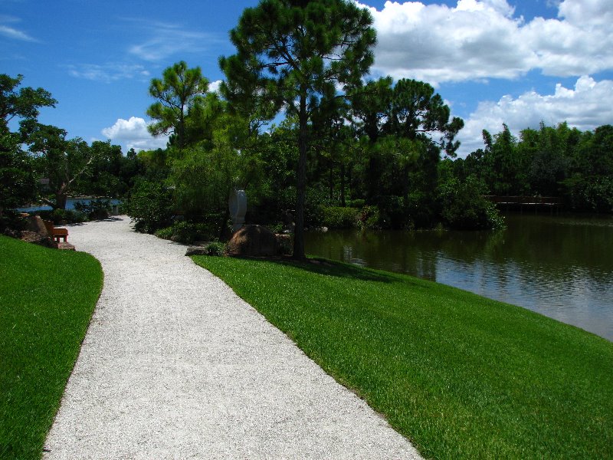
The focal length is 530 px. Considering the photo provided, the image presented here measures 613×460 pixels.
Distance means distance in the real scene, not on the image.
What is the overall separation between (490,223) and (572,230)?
6715mm

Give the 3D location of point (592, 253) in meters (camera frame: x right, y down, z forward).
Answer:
(15.14, 1.24, 27.86)

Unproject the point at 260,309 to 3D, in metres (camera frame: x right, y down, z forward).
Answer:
(-0.79, 1.36, 9.00)

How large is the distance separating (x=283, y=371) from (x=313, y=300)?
3.88 m

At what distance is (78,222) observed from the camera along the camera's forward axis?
26656 mm

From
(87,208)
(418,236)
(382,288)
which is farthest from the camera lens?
(418,236)

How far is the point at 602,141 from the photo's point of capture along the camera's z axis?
7562cm

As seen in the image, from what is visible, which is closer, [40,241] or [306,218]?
[40,241]

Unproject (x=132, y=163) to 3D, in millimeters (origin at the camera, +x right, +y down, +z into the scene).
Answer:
(-20786, -7938, 63062)

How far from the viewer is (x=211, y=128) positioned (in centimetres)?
2797

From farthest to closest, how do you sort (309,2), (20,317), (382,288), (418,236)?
(418,236) → (309,2) → (382,288) → (20,317)

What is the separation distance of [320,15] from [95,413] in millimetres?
12938

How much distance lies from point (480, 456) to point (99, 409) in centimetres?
357

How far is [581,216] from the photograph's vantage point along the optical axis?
190 ft

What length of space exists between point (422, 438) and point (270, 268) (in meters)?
8.75

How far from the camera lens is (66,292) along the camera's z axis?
9305mm

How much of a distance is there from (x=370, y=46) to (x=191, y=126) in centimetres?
1502

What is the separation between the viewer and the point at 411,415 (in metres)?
5.26

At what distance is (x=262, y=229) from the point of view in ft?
55.2

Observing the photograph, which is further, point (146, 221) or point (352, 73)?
point (146, 221)

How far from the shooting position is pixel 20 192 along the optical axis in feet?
54.1

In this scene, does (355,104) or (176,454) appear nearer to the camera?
(176,454)

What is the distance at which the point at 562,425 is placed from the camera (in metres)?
6.05
